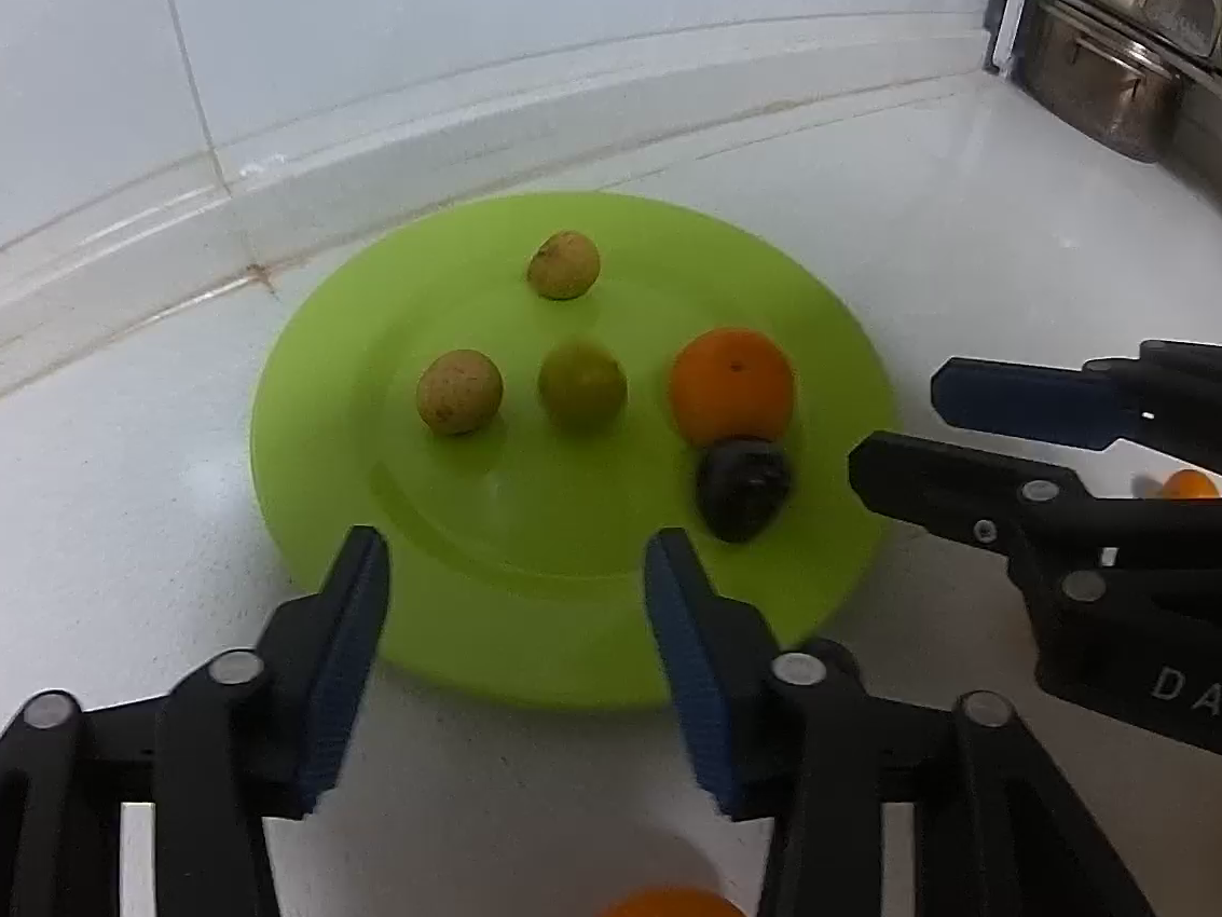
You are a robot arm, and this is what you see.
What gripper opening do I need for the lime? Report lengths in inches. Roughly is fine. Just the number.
1
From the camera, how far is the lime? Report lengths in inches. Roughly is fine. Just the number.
8
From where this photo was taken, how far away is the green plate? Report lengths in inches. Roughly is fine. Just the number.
9
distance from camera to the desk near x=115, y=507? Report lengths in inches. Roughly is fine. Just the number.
8
